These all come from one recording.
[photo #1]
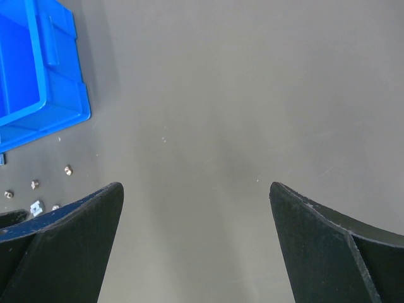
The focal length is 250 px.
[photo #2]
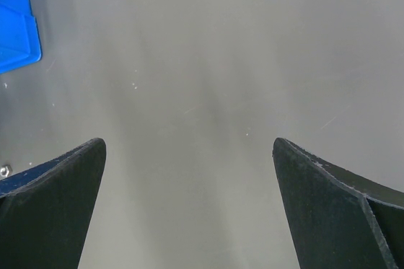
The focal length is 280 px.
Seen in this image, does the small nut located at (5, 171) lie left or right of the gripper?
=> Left
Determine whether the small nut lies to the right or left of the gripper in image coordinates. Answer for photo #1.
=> Left
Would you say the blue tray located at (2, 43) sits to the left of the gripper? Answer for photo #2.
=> Yes
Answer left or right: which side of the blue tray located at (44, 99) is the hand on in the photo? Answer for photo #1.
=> Right
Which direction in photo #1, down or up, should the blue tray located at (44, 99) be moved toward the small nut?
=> Down
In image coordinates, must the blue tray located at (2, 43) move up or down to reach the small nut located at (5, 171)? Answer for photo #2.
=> Down
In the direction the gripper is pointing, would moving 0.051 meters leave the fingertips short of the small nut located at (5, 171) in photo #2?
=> Yes
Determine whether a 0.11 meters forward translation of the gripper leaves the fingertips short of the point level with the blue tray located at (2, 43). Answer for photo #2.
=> Yes
